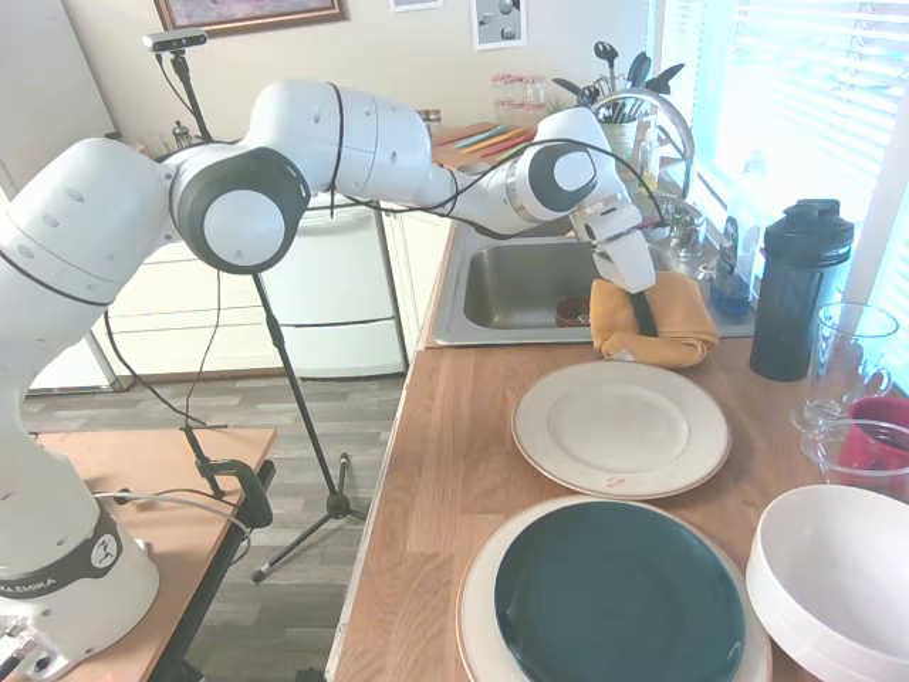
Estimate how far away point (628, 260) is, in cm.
71.5
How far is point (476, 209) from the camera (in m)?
0.777
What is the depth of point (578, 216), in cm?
77.3
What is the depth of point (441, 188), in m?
0.735
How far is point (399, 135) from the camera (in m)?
0.572
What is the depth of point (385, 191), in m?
0.603
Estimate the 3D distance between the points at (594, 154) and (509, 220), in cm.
14.1
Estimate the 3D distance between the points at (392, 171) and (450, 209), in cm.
18.2
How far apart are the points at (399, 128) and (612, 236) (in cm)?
31.3
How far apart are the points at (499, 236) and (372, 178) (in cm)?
27.6
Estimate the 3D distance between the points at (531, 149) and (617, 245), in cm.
16.4
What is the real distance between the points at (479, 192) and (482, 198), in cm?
1.0
